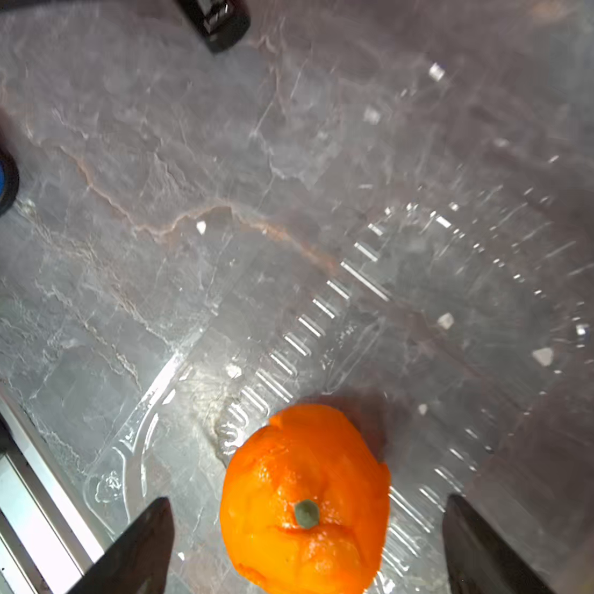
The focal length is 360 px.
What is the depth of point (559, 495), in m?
0.172
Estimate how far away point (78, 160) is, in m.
0.230
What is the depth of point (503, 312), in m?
0.182
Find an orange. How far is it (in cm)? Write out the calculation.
Location: (303, 509)
Edge pixels: (222, 492), (387, 517)
Span in pixels = √((387 − 222)² + (517 − 492)²) = 167 px
Physical span ≈ 6.5 cm
Depth = focal length × physical span ÷ span in pixels = 360 × 6.5 ÷ 167 = 14.0 cm
